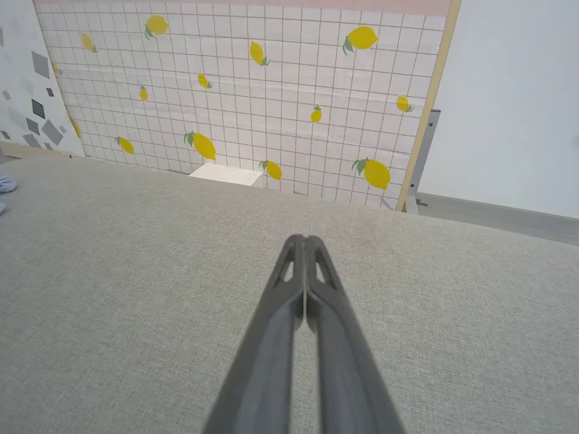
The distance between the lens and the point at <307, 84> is 82 centimeters.
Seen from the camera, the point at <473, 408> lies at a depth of 21 centimeters.
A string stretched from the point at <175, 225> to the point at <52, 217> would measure 16 centimeters.
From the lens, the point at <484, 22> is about 78 centimeters away.
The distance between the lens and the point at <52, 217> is 37 centimeters.
